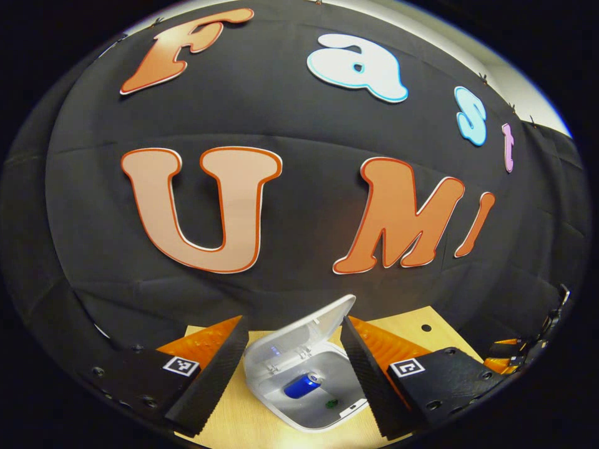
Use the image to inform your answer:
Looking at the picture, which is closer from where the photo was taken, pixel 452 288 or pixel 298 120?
pixel 298 120

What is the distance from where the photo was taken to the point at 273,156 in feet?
0.927

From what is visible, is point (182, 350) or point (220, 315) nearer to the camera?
point (182, 350)

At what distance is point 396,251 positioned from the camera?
46.0 centimetres

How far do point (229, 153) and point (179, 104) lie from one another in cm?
13.6

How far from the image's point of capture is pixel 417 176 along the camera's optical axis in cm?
37.1

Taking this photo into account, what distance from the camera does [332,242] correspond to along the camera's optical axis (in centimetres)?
40.7

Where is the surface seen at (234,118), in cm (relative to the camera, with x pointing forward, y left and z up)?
(25.4, 9.7, 18.6)

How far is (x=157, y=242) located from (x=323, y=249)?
340mm

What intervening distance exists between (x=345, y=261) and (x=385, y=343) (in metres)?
0.353

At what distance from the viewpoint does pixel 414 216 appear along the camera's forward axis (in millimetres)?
413

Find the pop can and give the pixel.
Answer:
[302, 385]

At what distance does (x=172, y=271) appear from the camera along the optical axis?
0.365 metres

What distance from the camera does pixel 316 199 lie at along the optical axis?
1.137 ft

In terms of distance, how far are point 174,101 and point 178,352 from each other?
36.0cm

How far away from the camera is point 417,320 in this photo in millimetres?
686

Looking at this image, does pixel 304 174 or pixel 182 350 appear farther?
pixel 304 174

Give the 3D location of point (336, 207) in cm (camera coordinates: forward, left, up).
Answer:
(36.4, -6.8, 3.5)
